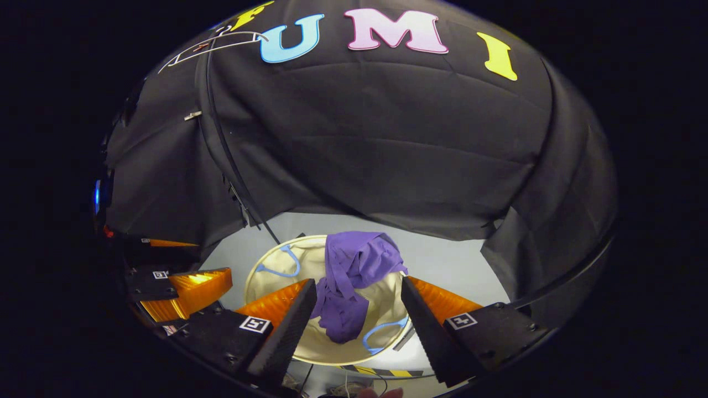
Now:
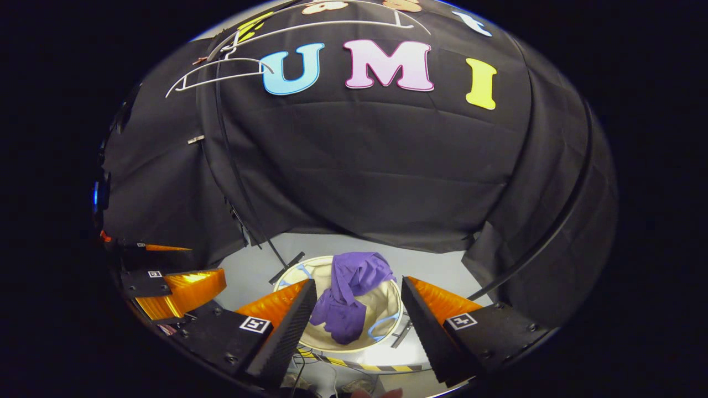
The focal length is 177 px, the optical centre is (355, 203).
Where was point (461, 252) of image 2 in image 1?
[480, 241]
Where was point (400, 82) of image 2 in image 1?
[410, 44]
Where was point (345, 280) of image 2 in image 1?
[342, 268]
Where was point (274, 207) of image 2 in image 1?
[274, 184]
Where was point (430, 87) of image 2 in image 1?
[444, 50]
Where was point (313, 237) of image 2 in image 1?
[316, 218]
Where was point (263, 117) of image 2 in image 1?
[260, 86]
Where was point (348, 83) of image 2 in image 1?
[351, 45]
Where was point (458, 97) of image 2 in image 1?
[477, 63]
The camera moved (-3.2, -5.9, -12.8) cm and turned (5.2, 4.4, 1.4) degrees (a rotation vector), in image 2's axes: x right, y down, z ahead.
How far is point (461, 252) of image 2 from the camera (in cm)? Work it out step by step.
Match in image 1: (480, 241)
Lens distortion: too large to triangulate
Estimated depth ≈ 97.1 cm
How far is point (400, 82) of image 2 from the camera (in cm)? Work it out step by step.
Match in image 1: (410, 44)
Lens distortion: too large to triangulate
Estimated depth ≈ 52.2 cm
